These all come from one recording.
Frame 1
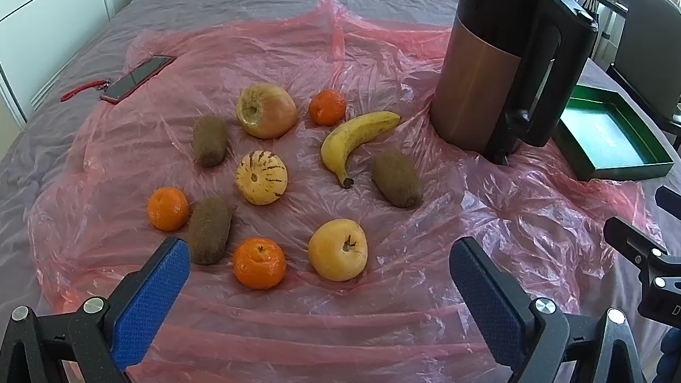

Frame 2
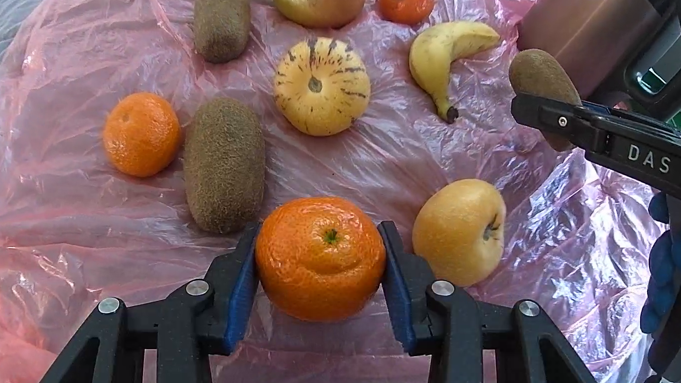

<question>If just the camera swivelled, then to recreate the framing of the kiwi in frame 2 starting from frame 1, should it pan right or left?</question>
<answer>Right</answer>
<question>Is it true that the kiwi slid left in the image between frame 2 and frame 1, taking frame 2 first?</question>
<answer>No</answer>
